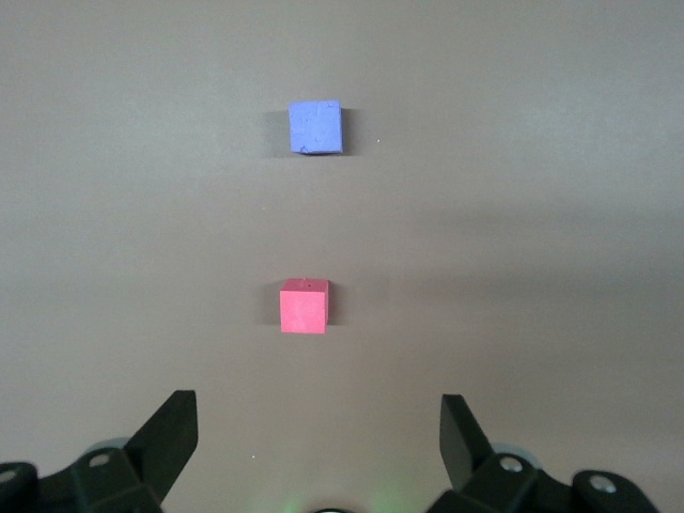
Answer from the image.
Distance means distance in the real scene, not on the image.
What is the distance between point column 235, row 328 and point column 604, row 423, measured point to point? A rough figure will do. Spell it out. twenty-three inches
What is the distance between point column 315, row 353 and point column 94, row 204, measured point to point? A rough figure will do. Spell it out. fifteen inches
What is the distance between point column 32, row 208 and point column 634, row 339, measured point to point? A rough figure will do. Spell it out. thirty-six inches
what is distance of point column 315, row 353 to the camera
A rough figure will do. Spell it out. twenty-five inches
